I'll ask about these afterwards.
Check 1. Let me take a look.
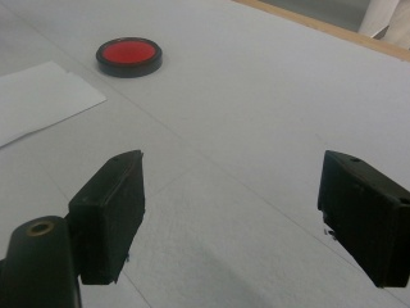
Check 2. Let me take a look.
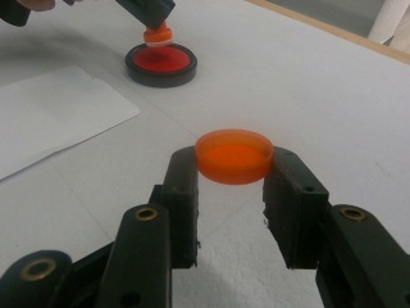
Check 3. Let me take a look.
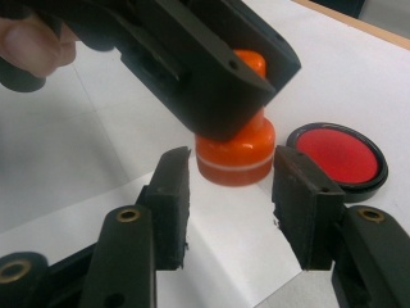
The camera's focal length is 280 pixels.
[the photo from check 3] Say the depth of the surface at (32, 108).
Estimated at 23.8 cm.
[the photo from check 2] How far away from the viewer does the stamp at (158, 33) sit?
About 24.6 cm.
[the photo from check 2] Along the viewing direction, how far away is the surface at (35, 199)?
It's about 16.2 cm away.
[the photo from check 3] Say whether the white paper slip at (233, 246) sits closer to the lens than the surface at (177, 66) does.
No
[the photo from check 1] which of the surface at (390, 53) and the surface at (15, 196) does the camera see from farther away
That would be the surface at (390, 53).
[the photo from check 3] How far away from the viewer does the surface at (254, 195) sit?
18.0 cm from the camera.
